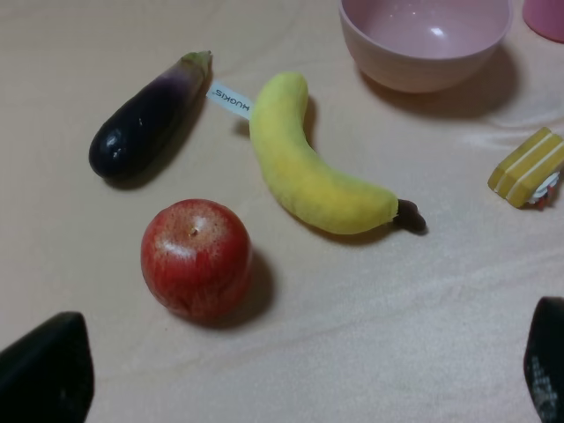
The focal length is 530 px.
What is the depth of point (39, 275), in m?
0.395
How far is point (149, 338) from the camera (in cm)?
36.7
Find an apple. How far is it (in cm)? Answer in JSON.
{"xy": [196, 256], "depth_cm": 32.8}
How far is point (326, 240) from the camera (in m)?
0.413
